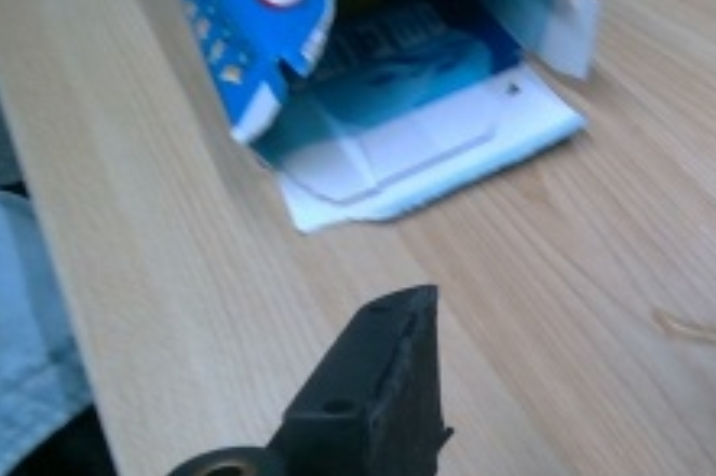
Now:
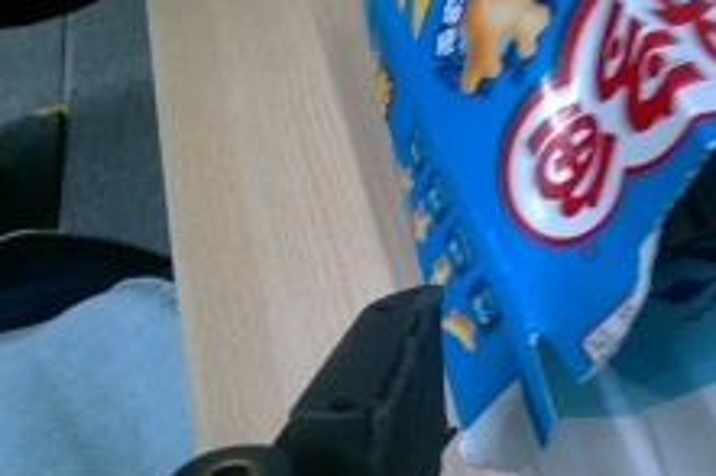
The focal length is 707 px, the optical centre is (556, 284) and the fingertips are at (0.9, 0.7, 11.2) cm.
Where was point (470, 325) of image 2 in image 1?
[237, 69]
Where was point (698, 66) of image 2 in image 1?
out of view
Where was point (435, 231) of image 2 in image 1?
[212, 30]
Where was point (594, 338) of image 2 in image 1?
[306, 46]
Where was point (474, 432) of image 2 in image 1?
[241, 124]
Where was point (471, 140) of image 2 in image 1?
out of view
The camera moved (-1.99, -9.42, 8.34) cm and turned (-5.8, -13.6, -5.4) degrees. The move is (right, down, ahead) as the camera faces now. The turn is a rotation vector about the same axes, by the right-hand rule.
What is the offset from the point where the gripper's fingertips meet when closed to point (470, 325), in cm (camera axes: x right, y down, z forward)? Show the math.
In image 1: (237, 69)
Lens distortion: small
Without the rotation = (237, 69) rotated by (5.8, 13.6, 5.4) degrees = (438, -14)
Shift in y = -14 − 325 = -339 px
Pixels from centre = -14 − 284 = -298 px
Depth = (focal length × move down − pixels from centre × move ahead) ÷ shift = (707 × (-9.42) − (-298) × 8.34) ÷ (-339) = (-6659.94 − (-2485.32)) ÷ (-339) = -4174.62 ÷ (-339) = 12.3 cm
Right of the camera = (x − centre x) × depth ÷ focal length = (470 − 556) × 12.3 ÷ 707 = -1.5 cm
Down from the camera = (y − centre y) × depth ÷ focal length = (325 − 284) × 12.3 ÷ 707 = 0.7 cm
Offset = (right, down, depth) − fingertips = (-1.5, 0.7, 12.3) − (0.9, 0.7, 11.2) = (-2.4, 0.0, 1.1) cm
Would the fingertips close on that exact spot? maybe
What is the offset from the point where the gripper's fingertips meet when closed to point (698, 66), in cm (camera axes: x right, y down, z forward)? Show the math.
In image 1: out of view, so can't triangulate
Depth ≈ 10.0 cm
Right of the camera = (x − centre x) × depth ÷ focal length = (698 − 556) × 10.0 ÷ 707 = 2.0 cm
Down from the camera = (y − centre y) × depth ÷ focal length = (66 − 284) × 10.0 ÷ 707 = -3.1 cm
Offset = (right, down, depth) − fingertips = (2.0, -3.1, 10.0) − (0.9, 0.7, 11.2) = (1.1, -3.8, -1.2) cm
Would the fingertips close on that exact spot? no
